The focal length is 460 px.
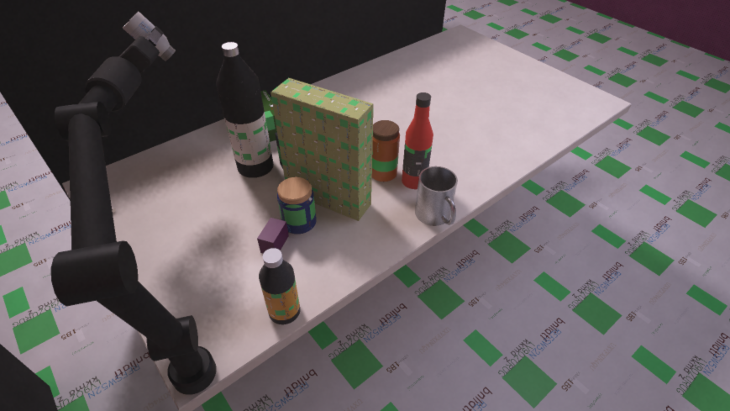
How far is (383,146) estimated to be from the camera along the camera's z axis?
3.295 feet

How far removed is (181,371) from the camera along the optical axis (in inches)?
27.63

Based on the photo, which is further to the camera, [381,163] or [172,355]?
[381,163]

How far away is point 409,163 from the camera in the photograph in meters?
1.021

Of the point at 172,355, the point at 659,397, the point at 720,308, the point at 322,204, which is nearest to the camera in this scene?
the point at 172,355

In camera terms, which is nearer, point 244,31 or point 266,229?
point 266,229

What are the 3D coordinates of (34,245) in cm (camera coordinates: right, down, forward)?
(-130.9, 15.6, 181.3)

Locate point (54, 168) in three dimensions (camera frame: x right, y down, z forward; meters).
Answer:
(-0.773, -0.092, 1.139)

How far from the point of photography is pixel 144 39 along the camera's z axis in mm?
785

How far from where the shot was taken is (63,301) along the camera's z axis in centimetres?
42.5

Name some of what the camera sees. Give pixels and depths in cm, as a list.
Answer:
- mug (436, 202): 93.8 cm
- block (273, 235): 90.8 cm
- box (326, 144): 88.8 cm
- bottle (417, 142): 97.2 cm

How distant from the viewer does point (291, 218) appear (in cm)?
92.9

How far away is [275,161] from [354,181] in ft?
0.983

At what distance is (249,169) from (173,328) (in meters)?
0.527

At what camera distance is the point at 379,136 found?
0.992 meters

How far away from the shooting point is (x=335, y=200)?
98.9 cm

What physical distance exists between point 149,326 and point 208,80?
889 mm

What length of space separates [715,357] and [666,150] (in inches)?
44.61
